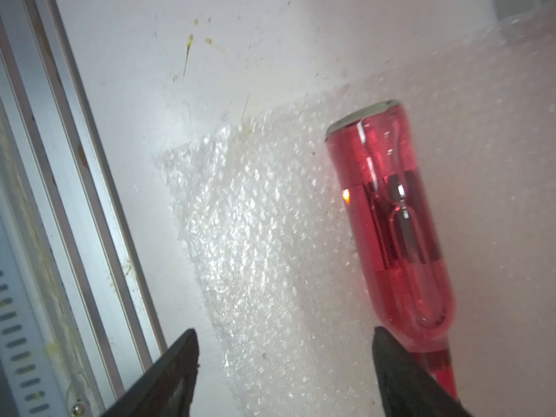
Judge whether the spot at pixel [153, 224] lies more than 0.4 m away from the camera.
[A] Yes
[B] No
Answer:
B
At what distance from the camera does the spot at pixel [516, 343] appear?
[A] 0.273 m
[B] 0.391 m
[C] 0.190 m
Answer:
C
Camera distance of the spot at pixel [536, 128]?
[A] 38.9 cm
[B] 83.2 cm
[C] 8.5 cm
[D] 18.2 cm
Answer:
D
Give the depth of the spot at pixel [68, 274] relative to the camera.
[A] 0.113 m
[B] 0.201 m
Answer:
B
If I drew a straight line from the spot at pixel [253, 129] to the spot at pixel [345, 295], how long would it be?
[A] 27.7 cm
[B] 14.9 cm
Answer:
B
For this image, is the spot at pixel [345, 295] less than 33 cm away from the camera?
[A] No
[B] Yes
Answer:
B
